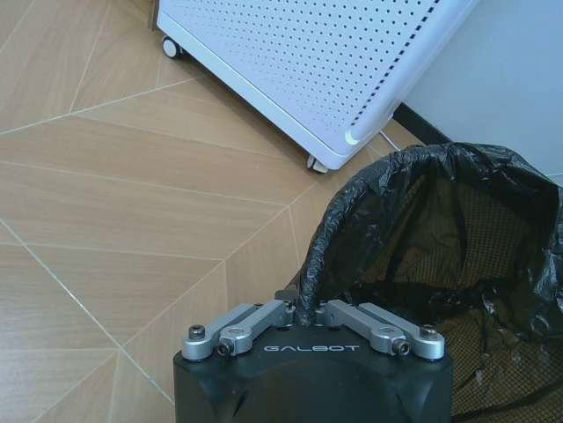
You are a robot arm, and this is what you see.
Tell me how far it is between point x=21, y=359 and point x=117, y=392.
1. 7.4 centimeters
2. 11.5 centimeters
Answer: 2
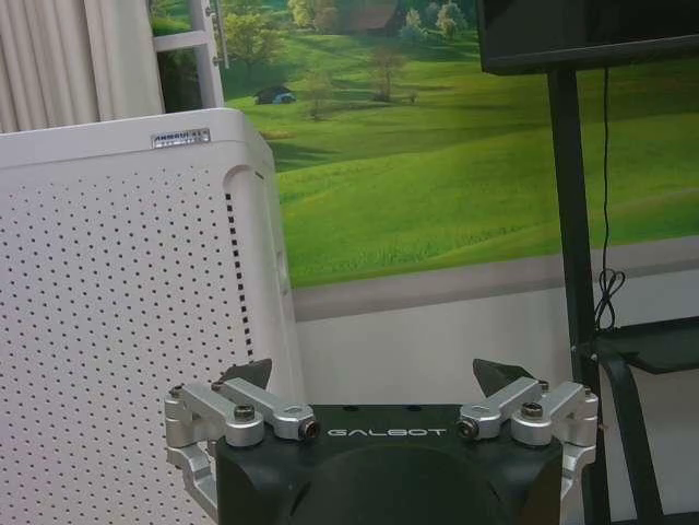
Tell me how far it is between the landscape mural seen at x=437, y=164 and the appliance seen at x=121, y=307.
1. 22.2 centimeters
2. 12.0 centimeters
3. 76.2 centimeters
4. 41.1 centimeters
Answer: 3
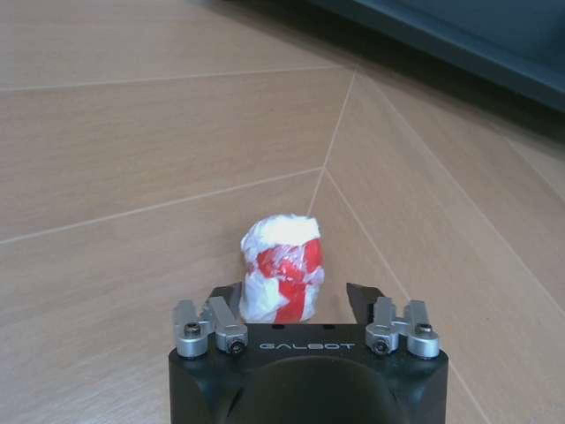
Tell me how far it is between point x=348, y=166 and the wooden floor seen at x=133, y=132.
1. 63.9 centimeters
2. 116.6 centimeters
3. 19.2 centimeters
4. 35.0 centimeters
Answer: 3
